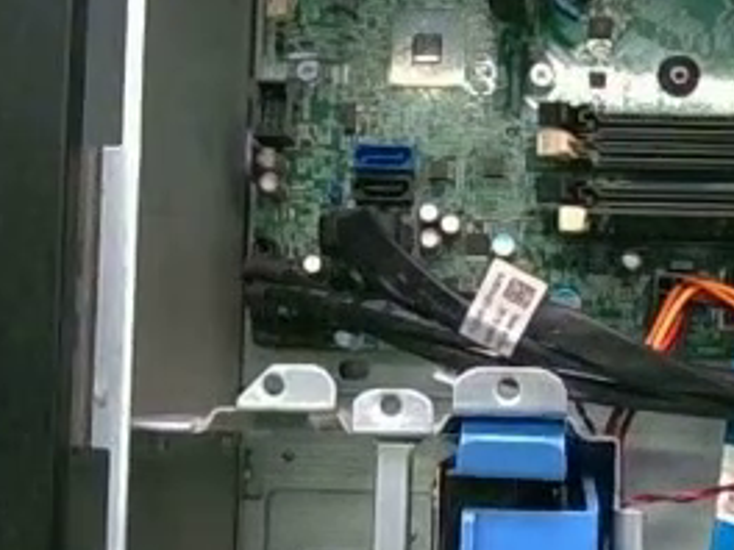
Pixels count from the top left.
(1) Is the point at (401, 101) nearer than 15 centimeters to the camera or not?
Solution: No.
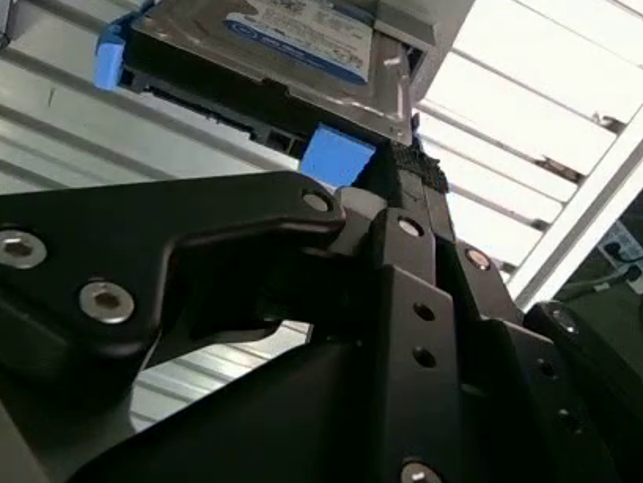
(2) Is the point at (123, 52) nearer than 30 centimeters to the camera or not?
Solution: Yes.
